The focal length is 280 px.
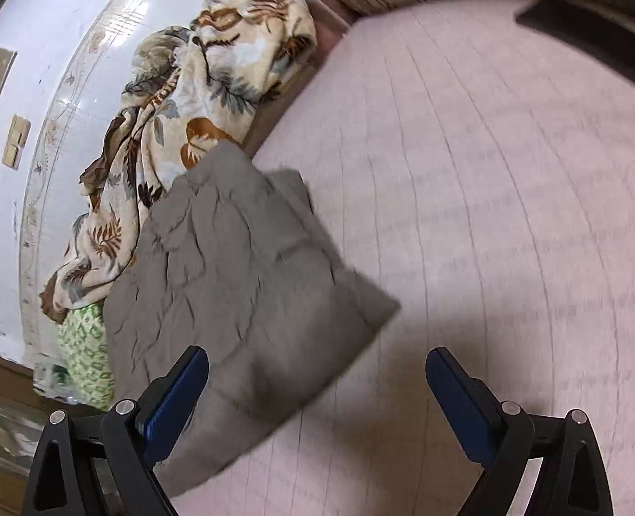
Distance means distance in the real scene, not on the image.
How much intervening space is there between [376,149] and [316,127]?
5.27 inches

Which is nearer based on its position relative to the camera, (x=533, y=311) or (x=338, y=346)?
(x=533, y=311)

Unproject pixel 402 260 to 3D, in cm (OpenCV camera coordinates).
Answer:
(5.3, 0.1, 16.8)

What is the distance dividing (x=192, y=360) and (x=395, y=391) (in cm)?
11.0

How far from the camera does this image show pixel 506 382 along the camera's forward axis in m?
0.096

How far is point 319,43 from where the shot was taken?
0.410 meters

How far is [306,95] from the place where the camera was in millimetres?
407

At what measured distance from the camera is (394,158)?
203mm

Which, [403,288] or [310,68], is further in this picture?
[310,68]

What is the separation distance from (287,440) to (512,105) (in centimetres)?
30.1

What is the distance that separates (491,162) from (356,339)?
0.135 metres

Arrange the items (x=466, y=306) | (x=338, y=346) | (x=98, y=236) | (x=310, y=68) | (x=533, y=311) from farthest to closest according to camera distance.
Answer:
(x=98, y=236) → (x=310, y=68) → (x=338, y=346) → (x=466, y=306) → (x=533, y=311)

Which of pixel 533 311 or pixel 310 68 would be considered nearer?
pixel 533 311

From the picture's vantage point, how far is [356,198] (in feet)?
0.725

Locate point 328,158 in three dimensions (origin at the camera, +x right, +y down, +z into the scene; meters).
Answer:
(0.011, -0.104, 0.275)

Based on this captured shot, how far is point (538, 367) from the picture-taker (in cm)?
8.7

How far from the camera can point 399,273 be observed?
0.166m

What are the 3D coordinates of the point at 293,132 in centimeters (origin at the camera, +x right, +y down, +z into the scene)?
(-3.4, -18.3, 37.4)

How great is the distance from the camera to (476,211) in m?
0.138

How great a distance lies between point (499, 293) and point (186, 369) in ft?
0.465

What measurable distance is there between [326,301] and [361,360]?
0.056 metres

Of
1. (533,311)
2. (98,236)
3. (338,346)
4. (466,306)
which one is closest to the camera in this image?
(533,311)

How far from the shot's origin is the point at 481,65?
16.1cm
